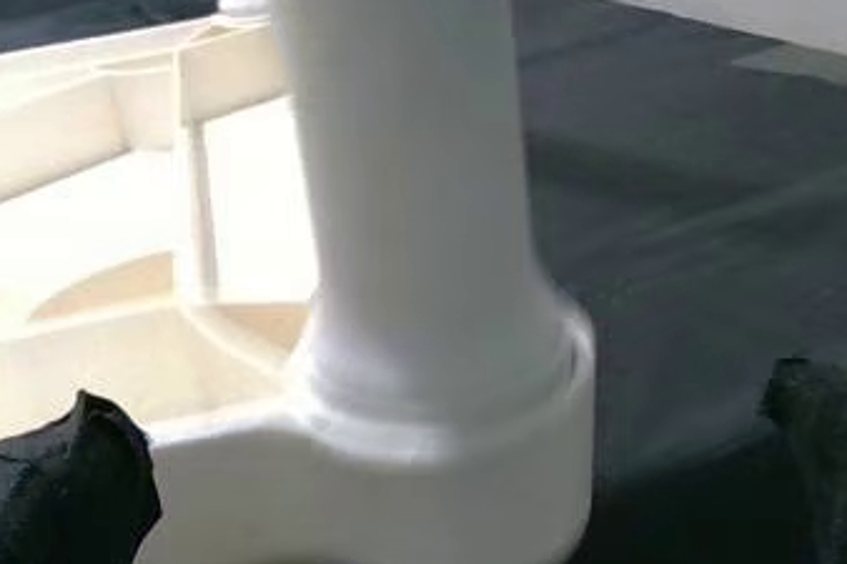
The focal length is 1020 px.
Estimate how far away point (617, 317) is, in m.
0.259
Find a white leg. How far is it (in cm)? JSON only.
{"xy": [409, 236], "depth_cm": 15.8}
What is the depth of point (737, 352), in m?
0.238
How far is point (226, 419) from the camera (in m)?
0.172
